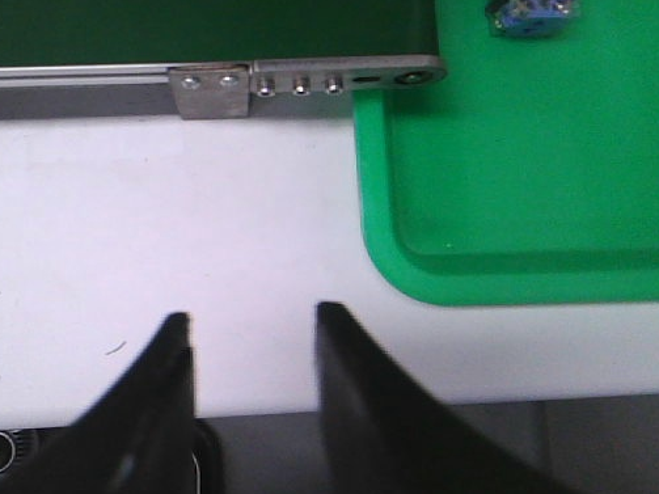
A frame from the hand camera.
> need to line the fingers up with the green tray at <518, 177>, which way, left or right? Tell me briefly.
Easy: right.
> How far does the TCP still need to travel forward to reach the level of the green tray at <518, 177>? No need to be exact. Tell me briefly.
Roughly 21 cm.
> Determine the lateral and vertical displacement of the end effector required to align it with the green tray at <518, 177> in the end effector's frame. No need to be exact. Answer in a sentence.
Go 13 cm right and 4 cm down.
